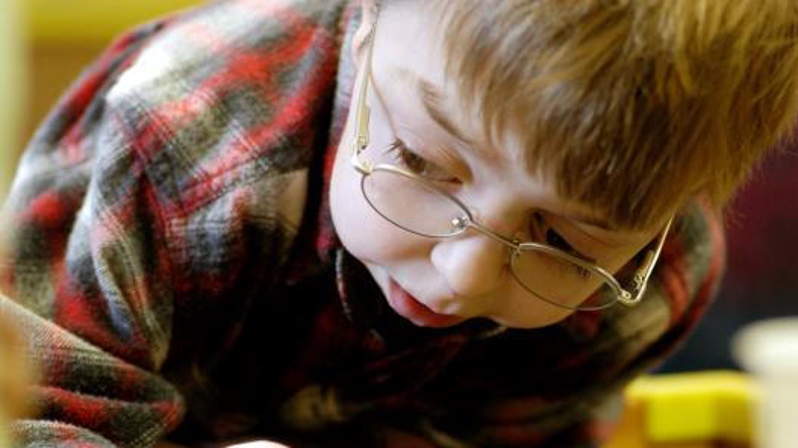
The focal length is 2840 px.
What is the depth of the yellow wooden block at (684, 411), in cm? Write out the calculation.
Edge pixels: (626, 396), (756, 397)
True size ≈ 5.3 cm
Size in pixels = √((756 - 626)² + (397 - 396)²) = 130 px
Distance = focal length × true size / size in pixels = 2840 × 5.3 / 130 = 115.8 cm
